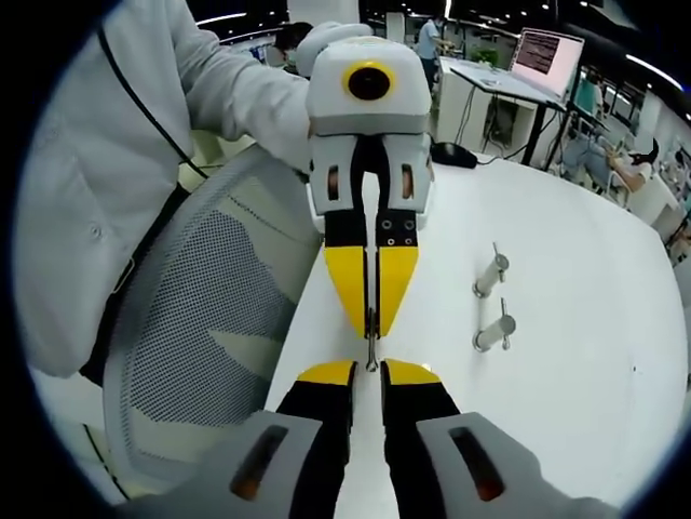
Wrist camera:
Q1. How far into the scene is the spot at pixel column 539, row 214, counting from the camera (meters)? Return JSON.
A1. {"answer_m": 0.32}

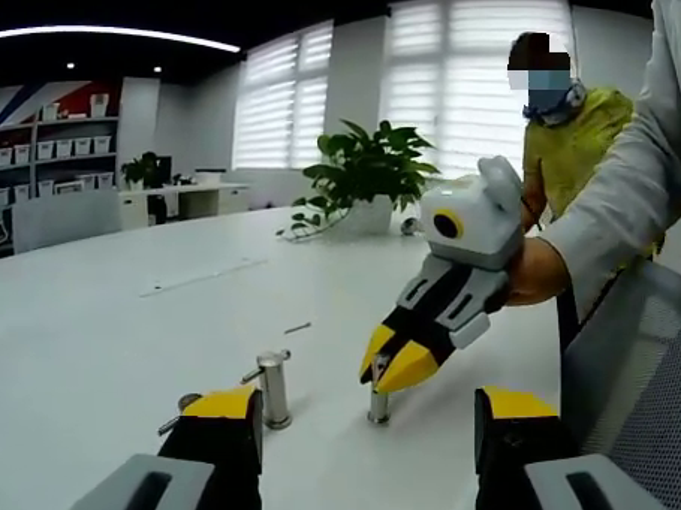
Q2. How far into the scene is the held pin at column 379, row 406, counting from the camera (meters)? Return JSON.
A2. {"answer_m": 0.23}

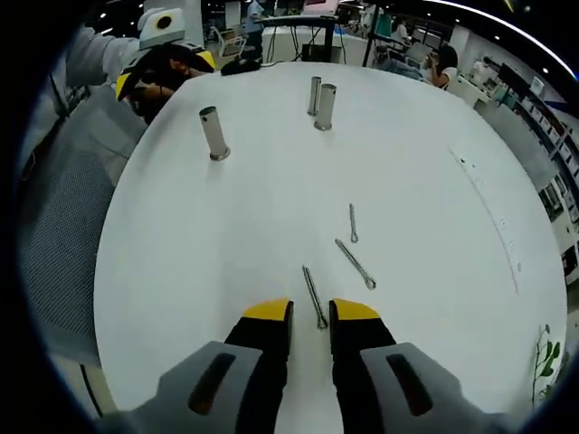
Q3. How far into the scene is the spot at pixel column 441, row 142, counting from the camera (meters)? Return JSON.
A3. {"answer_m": 0.27}

